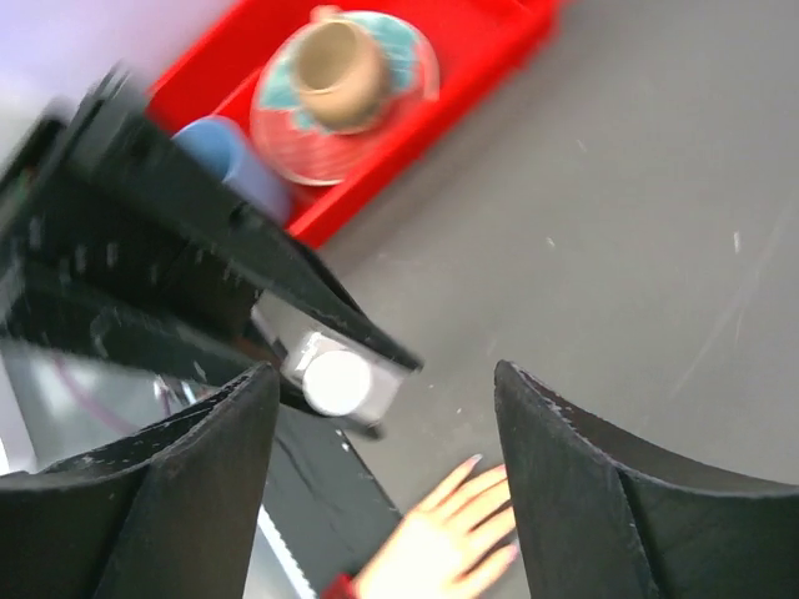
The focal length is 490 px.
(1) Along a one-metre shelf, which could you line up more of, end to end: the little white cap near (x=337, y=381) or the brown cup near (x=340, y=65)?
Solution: the little white cap
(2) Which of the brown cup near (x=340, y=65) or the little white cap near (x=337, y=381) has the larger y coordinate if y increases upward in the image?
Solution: the brown cup
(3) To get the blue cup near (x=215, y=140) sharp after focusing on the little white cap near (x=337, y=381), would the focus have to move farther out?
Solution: yes
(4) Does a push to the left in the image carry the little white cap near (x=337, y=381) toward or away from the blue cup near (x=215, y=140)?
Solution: toward
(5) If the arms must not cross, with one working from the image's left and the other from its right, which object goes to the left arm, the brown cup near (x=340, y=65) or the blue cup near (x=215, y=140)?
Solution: the blue cup
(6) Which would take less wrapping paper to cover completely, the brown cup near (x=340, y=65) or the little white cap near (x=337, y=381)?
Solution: the little white cap
